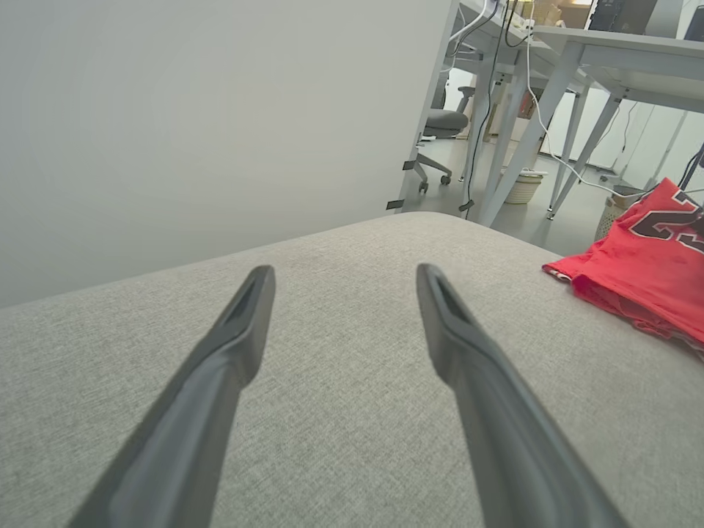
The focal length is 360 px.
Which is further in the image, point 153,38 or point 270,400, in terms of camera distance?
point 153,38

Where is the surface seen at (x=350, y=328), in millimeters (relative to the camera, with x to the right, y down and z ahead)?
(-1, 44, 248)

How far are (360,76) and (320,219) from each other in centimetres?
26.0

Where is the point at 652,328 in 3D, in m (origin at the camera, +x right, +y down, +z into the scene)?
(0.280, 0.060, 0.343)

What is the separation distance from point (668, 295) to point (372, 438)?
0.34 meters

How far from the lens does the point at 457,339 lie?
0.08 meters

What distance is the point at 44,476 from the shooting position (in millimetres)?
127

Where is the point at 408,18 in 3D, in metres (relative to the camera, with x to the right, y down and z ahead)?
(0.100, -0.430, 0.609)

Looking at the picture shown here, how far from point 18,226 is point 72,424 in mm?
338

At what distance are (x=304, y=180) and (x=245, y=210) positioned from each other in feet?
0.40

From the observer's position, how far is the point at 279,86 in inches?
19.58

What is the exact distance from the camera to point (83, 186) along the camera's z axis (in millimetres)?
384

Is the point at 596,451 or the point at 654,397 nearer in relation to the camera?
the point at 596,451

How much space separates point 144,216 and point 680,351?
1.950 ft

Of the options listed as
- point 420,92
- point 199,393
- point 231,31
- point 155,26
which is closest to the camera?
point 199,393

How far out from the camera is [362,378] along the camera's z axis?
20.8 cm

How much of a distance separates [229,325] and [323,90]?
0.56m

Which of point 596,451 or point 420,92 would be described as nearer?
point 596,451

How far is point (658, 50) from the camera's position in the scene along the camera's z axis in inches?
34.36

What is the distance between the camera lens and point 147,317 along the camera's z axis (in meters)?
0.22

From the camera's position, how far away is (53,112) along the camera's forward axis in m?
0.33

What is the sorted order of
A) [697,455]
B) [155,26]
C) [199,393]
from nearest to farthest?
[199,393]
[697,455]
[155,26]

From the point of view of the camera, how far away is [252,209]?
0.56 m
